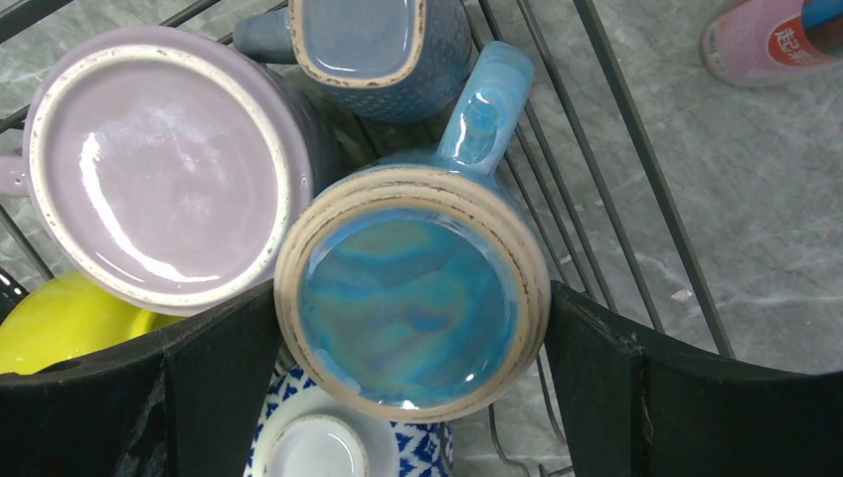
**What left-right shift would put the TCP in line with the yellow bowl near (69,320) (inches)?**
Left: 5.2 in.

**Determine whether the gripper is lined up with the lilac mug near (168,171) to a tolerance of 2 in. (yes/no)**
No.

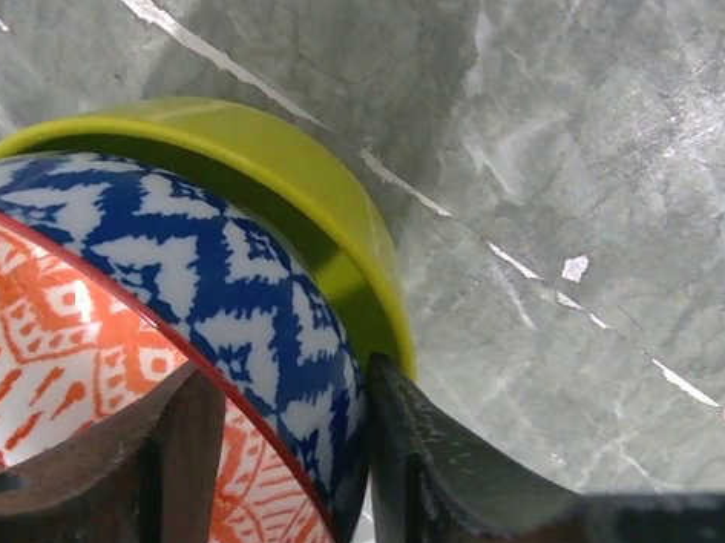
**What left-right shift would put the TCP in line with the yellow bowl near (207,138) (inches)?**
Left: 0.6 in.

